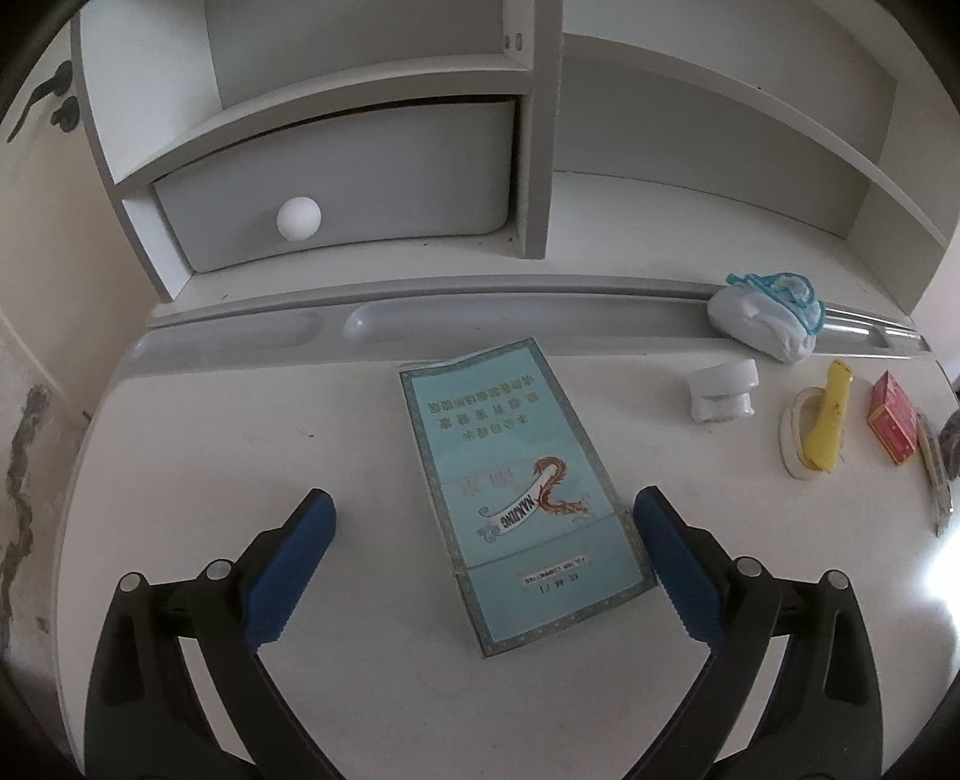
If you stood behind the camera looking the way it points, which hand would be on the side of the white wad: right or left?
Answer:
right
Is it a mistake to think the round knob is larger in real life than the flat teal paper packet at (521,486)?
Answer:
yes
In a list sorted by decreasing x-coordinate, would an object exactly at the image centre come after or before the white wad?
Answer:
after
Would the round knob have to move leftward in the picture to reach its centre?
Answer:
no
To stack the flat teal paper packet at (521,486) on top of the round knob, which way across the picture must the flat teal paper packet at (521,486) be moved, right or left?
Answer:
left
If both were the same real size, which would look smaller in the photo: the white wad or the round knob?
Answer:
the round knob
